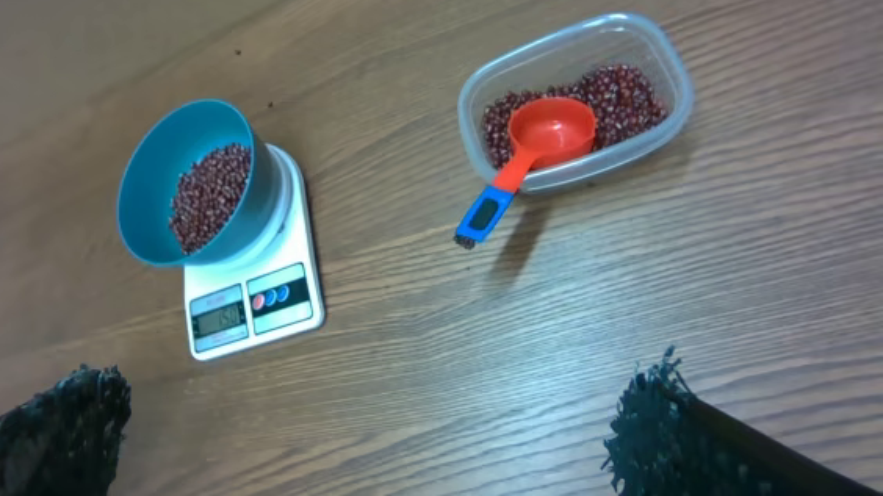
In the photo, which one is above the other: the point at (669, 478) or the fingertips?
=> the fingertips
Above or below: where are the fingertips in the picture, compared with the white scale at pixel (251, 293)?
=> below
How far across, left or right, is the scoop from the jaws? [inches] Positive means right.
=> 5.4
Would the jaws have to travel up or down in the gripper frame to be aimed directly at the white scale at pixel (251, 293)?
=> down
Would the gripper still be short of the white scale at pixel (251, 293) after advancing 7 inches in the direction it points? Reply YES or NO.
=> YES
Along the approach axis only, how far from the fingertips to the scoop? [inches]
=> 13.0
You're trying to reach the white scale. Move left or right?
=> left
